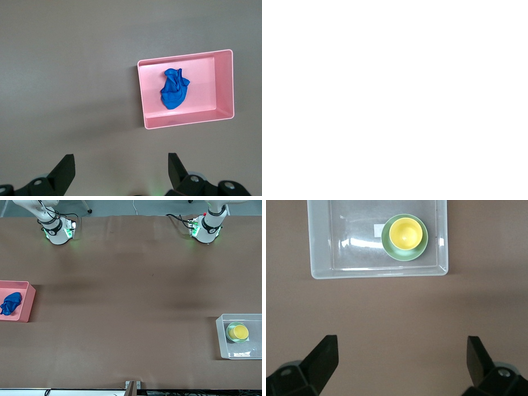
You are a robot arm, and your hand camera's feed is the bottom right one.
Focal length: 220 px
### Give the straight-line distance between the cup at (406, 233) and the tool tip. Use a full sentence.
Right now, the cup at (406, 233) is 419 millimetres from the gripper tips.

